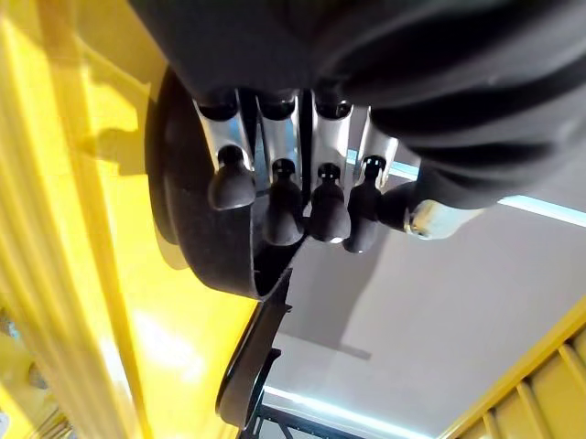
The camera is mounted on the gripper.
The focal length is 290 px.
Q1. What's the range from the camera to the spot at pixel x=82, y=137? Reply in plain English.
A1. 10.4 centimeters from the camera.

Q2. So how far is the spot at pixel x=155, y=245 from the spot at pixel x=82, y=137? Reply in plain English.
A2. Just about 7.2 centimeters.

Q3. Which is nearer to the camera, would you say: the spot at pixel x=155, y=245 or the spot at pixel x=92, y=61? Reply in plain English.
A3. The spot at pixel x=92, y=61 is in front.

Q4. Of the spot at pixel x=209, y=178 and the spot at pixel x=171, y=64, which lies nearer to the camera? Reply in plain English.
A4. The spot at pixel x=171, y=64 is closer to the camera.

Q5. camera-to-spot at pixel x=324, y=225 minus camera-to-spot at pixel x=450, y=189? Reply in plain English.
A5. It's 3.1 centimeters farther away.

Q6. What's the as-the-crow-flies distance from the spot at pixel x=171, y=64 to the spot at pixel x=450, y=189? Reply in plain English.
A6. Just about 8.1 centimeters.

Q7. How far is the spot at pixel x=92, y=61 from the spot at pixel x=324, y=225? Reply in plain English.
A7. Looks like 9.8 centimeters.

